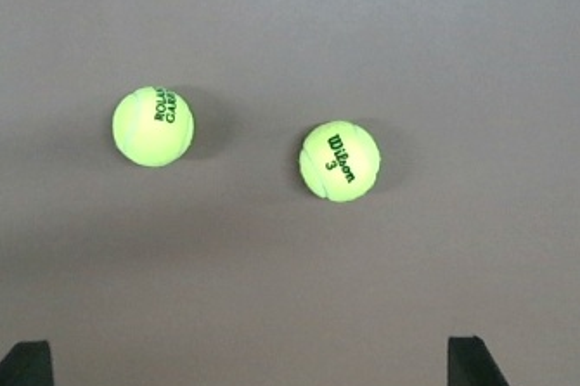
* **the yellow-green tennis ball seen at (154, 122) sideways correction:** 98 millimeters to the left
